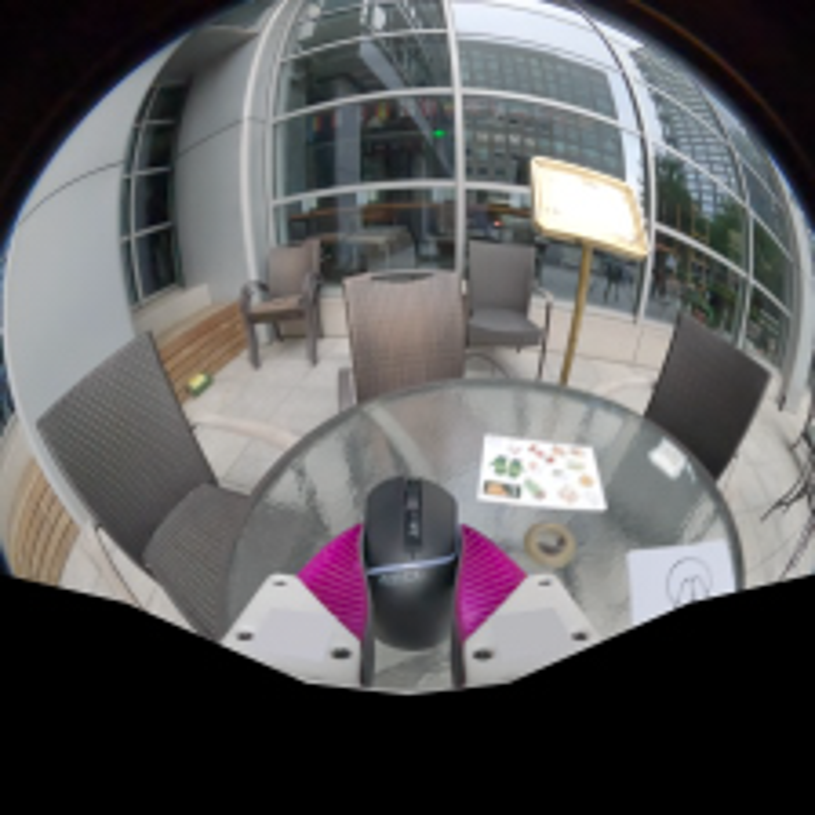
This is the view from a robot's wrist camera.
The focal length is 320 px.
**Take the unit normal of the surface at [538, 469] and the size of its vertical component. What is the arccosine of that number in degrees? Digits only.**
1

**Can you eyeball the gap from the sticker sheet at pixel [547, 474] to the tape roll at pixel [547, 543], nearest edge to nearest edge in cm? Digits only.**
4.2

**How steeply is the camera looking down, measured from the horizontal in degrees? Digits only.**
35

